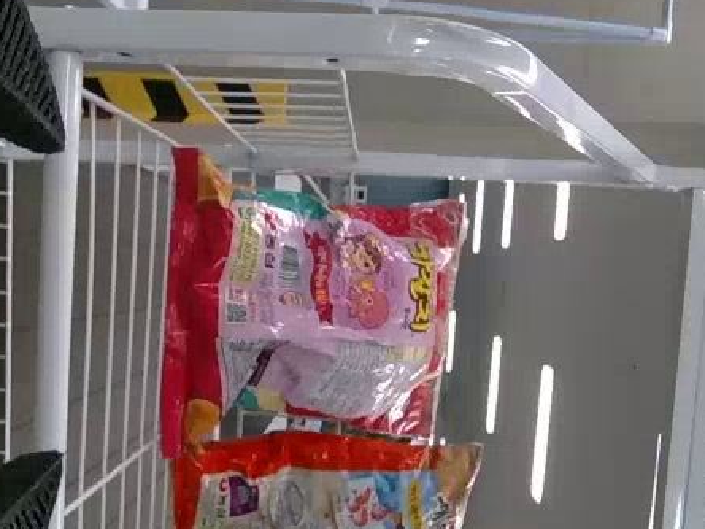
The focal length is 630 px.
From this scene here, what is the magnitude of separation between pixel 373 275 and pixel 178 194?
131mm

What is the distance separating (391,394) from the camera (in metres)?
0.43

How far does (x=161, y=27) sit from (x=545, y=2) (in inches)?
57.24

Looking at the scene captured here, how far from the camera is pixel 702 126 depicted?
1469mm

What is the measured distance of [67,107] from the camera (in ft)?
0.72

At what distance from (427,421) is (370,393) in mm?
81

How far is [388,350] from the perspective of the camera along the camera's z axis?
40.8 centimetres

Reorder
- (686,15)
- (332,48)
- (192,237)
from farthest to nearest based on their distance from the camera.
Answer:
(686,15) > (192,237) > (332,48)

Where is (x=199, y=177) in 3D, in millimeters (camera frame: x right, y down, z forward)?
(-86, -49, 349)

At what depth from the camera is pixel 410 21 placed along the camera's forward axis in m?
0.21

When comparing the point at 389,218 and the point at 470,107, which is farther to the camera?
the point at 470,107

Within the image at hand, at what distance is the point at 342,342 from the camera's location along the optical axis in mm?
378

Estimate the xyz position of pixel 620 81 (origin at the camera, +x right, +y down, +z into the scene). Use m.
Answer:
(0.603, -0.412, 1.474)

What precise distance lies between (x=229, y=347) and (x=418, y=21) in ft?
0.67

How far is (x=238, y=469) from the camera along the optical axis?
0.40 metres

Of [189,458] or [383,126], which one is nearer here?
[189,458]

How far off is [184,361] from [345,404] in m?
0.11

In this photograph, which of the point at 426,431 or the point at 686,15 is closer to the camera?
the point at 426,431

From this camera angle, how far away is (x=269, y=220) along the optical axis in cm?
36.7

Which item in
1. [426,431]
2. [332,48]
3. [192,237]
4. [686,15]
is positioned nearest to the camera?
[332,48]

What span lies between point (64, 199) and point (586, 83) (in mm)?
1461

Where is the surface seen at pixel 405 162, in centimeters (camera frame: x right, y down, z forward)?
(3.8, -7.4, 46.8)

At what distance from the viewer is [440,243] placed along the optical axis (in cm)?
46.1
